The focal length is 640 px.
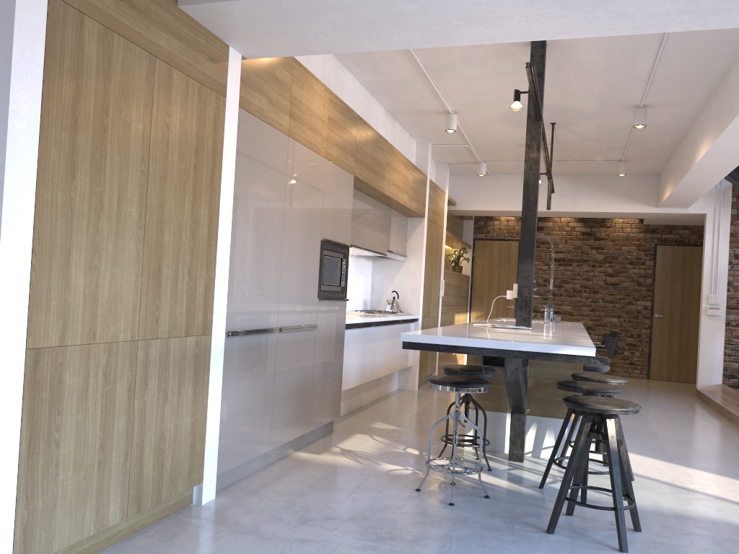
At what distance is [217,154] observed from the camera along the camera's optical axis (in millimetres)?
3091

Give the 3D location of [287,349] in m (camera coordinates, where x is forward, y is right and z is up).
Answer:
(3.97, -0.51, -0.39)

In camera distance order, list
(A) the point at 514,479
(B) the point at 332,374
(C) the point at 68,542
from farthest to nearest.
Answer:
(B) the point at 332,374 → (A) the point at 514,479 → (C) the point at 68,542

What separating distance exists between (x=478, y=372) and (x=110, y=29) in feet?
9.05

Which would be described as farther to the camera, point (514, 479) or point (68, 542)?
point (514, 479)

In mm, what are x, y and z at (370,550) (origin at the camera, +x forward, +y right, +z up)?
(2686, 5, -1105)

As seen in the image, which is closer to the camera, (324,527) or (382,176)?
(324,527)

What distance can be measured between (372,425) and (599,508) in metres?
2.58

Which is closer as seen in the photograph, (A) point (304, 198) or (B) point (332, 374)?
(A) point (304, 198)

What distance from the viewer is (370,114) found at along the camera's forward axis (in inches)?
227

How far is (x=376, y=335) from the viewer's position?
5935 millimetres

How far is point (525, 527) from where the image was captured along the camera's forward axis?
3.06 metres

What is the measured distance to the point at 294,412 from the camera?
13.5ft

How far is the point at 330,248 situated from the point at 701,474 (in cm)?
295

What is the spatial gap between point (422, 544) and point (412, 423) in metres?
2.65

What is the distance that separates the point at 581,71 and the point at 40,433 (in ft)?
14.5

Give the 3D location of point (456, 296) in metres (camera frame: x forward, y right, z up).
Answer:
(9.61, 1.31, -0.15)

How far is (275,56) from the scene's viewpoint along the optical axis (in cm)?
325

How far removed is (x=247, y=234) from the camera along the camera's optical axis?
3.41 metres

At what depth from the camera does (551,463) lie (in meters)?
3.71

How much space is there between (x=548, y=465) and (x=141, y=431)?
229cm

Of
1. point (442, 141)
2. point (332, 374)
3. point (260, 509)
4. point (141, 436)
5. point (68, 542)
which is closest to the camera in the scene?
point (68, 542)

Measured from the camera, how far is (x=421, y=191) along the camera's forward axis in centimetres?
714
